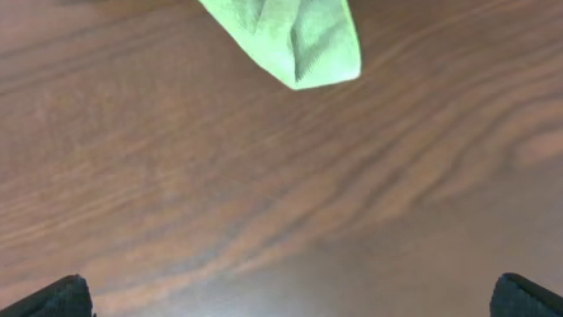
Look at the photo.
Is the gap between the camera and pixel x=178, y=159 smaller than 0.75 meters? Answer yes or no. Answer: yes
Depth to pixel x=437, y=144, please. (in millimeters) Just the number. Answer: 305
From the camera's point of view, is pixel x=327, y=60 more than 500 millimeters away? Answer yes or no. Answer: no
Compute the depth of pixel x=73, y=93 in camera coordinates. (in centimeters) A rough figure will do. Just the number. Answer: 33
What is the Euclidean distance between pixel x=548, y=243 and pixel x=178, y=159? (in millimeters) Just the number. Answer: 279
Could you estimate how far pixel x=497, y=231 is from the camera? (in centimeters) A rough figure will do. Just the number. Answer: 30
